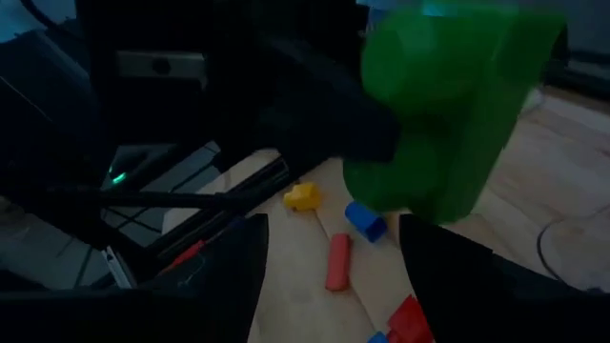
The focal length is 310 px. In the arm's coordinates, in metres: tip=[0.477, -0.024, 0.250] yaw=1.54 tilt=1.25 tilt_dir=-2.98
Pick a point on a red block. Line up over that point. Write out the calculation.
Red block: at (337, 275)
Spot straight below the gripper: (337, 225)
Offset right in the picture ≈ -0.108 m
Offset up in the picture ≈ 0.133 m, ignoring height (the point only appears below the landing spot because of the viewpoint)
Picture right, in the arm's axes = (cos(yaw), sin(yaw)) = (cos(1.54), sin(1.54)) = (0.031, 1.000)
Picture up, in the arm's axes = (-sin(yaw), cos(yaw)) = (-1.000, 0.031)
Move = offset right × picture right + offset up × picture up = -0.108 × (0.031, 1.000) + 0.133 × (-1.000, 0.031) = (-0.136, -0.104) m
Target = tip + move = (0.477, -0.024) + (-0.136, -0.104) = (0.341, -0.128) m
Length of the move = √((-0.136)² + (-0.104)²) = 0.171 m
Lined up already (within 0.02 m)? 0.171 ≥ 0.02, so no
